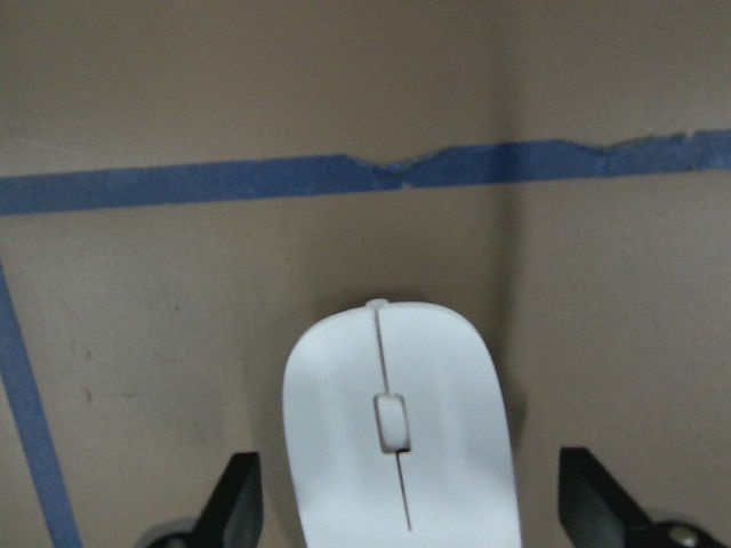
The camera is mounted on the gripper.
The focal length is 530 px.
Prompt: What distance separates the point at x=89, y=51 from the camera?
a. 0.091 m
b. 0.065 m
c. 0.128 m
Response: c

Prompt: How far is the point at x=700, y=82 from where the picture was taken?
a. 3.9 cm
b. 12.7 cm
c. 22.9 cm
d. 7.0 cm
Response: b

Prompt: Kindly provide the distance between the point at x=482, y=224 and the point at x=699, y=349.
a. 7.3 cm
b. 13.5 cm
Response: a

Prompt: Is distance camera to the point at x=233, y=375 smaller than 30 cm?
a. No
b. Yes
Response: b

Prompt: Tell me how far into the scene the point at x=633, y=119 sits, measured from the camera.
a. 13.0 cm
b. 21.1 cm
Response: a

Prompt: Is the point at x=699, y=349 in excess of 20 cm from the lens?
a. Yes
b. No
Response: b

